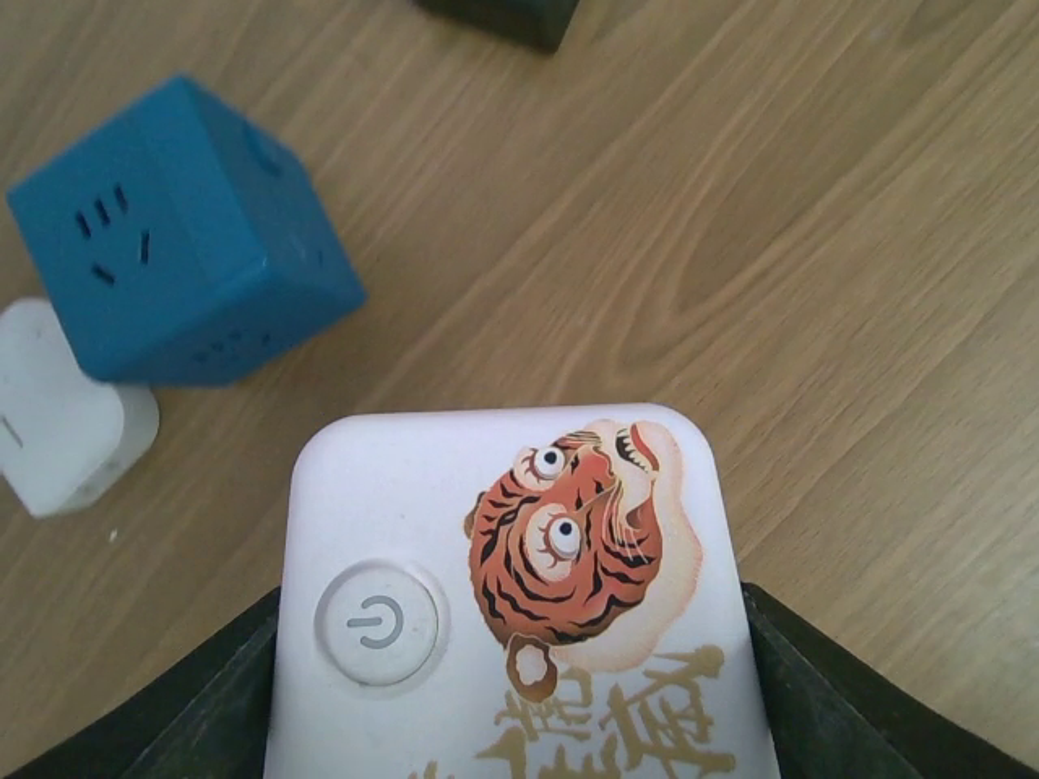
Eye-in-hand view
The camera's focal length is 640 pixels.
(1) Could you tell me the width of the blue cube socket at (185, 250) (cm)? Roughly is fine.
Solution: 8 cm
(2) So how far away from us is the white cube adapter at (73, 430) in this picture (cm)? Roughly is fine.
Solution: 21 cm
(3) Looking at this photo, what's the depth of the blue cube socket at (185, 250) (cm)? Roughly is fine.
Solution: 15 cm
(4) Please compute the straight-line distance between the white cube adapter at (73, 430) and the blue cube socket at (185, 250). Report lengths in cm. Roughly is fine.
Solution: 10 cm
